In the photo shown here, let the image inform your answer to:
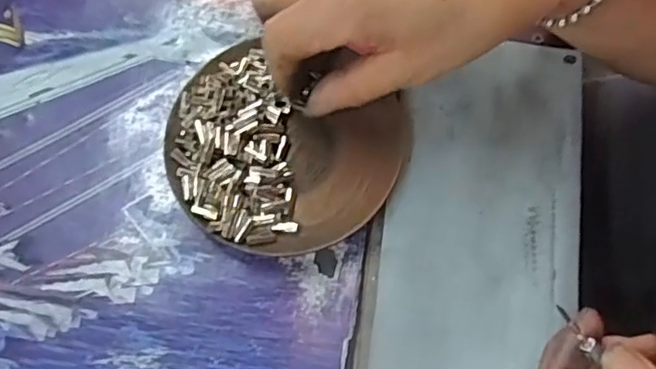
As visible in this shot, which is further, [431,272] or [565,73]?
[565,73]

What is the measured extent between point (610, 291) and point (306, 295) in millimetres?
263

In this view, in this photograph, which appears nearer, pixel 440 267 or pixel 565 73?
pixel 440 267

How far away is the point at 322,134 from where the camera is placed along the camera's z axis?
1.037 feet

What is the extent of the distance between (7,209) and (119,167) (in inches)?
2.32

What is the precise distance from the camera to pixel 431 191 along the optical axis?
30.3cm

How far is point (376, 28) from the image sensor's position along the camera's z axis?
24.3 centimetres

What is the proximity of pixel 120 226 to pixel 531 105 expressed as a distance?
220mm

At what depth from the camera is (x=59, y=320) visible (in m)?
0.288

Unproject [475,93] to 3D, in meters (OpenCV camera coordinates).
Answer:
(0.077, -0.048, 0.318)

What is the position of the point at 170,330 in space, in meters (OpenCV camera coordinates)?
(-0.075, 0.069, 0.287)

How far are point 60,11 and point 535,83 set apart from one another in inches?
10.51

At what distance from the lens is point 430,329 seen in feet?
0.918

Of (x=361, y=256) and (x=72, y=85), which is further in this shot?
(x=72, y=85)

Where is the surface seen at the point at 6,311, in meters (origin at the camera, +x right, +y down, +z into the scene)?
(-0.154, 0.061, 0.290)

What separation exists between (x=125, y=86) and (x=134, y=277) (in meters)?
0.106

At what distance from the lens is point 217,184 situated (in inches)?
11.49

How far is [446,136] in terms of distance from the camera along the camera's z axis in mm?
310

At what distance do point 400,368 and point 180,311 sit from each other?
0.107 meters

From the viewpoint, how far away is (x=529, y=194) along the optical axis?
0.300 m

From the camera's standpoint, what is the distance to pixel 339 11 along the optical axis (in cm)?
24.1
